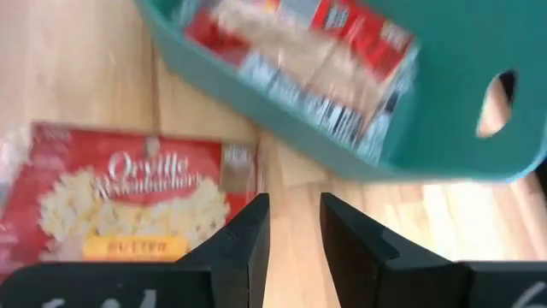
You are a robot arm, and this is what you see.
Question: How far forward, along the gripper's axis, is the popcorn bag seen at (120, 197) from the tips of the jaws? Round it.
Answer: Roughly 7 cm.

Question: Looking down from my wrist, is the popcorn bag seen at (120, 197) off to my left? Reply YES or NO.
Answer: YES

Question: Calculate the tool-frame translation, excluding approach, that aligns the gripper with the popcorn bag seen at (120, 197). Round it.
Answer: 11 cm left, then 4 cm down.

